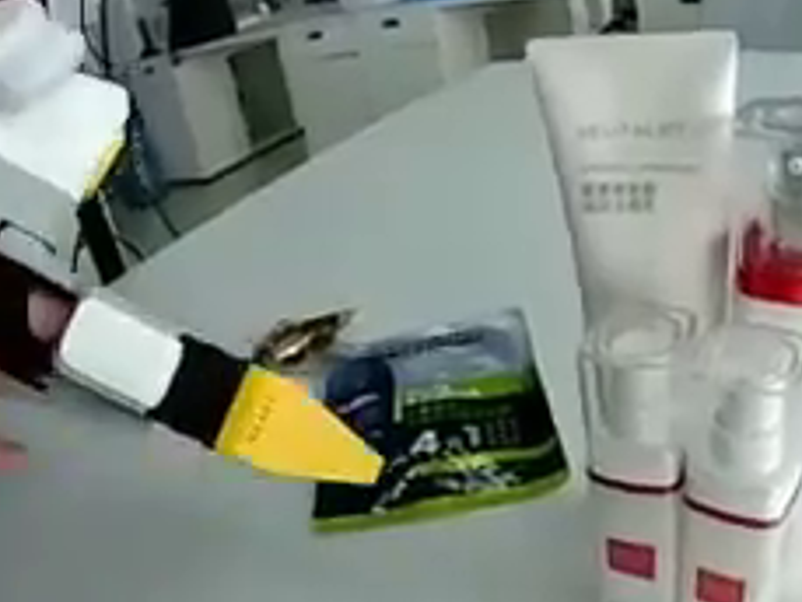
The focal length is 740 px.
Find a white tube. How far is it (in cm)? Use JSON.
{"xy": [635, 106], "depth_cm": 19.3}
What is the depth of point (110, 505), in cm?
34.9
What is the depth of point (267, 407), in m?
0.198
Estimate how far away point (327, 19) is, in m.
2.763
